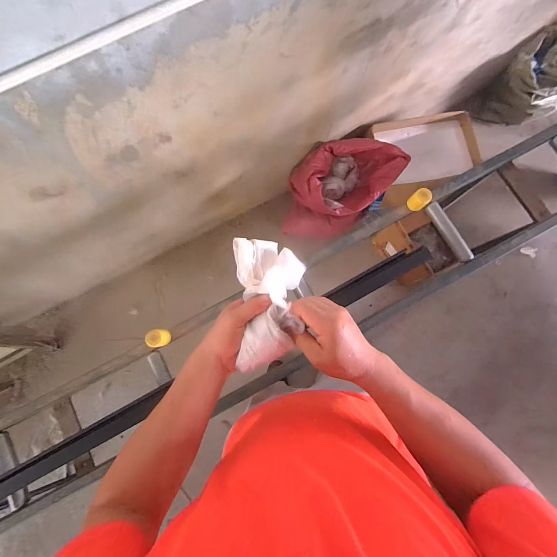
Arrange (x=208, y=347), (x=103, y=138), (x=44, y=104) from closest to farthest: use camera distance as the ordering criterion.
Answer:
(x=208, y=347) < (x=44, y=104) < (x=103, y=138)

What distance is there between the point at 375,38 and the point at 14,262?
1.539 meters

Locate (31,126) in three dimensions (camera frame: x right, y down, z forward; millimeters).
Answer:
(-562, -345, 662)

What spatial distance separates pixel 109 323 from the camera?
161.7cm

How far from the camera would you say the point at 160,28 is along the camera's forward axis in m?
0.612

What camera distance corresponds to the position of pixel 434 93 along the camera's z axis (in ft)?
5.104

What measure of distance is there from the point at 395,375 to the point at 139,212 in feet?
3.675

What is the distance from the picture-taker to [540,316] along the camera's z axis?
1566mm

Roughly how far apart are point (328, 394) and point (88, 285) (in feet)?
4.720

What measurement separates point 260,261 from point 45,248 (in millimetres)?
1145

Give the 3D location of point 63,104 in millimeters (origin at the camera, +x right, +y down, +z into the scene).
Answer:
(-482, -388, 652)

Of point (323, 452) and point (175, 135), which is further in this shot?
point (175, 135)

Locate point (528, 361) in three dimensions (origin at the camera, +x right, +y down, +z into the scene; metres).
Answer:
(1.244, 0.412, 1.446)

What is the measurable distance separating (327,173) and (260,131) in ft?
1.057

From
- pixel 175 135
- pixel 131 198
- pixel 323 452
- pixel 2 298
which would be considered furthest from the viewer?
pixel 2 298

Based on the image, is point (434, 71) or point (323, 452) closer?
point (323, 452)

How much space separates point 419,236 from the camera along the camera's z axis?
1315 millimetres

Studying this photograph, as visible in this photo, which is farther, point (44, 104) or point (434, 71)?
point (434, 71)

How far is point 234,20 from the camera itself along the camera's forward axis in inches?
26.54

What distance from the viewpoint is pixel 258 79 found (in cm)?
85.7

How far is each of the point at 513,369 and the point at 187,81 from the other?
184.1 cm

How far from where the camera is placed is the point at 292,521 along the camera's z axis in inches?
9.60

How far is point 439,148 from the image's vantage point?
1.470 metres
